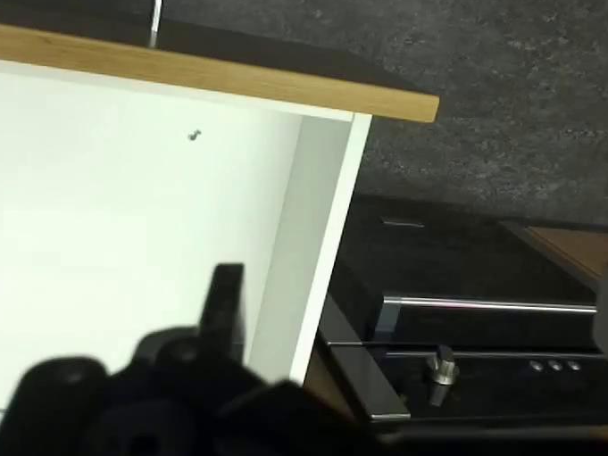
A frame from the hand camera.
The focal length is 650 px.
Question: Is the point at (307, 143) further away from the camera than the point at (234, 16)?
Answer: No

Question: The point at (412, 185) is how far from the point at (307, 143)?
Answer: The direct distance between the point at (307, 143) and the point at (412, 185) works out to 100.9 centimeters.

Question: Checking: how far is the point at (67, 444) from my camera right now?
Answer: By my estimate, the point at (67, 444) is 9.2 centimeters from the camera.

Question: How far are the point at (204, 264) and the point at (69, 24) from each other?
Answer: Measured in 3D, the distance from the point at (204, 264) to the point at (69, 24) is 24.0 centimeters.

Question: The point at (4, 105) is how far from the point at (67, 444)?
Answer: From the point at (67, 444) to the point at (4, 105) it is 42.7 centimeters.

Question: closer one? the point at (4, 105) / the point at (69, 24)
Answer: In this photo, of the point at (4, 105) and the point at (69, 24), the one closer to the camera is the point at (69, 24).

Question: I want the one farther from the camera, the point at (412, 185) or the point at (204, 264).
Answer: In this photo, of the point at (412, 185) and the point at (204, 264), the more distant one is the point at (412, 185).

